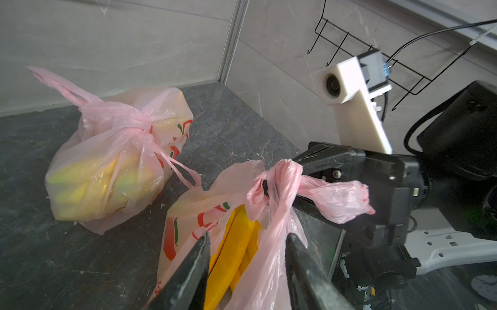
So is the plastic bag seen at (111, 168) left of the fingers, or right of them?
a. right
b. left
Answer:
b. left
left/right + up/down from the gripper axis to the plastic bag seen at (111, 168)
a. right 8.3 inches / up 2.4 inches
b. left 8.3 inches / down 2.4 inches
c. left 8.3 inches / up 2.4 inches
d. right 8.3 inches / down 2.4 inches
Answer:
b. left 8.3 inches / down 2.4 inches
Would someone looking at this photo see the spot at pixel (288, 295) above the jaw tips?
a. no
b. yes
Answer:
a. no
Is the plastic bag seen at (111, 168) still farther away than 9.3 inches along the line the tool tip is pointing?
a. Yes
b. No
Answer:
b. No
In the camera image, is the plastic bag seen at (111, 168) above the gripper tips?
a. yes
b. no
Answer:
a. yes
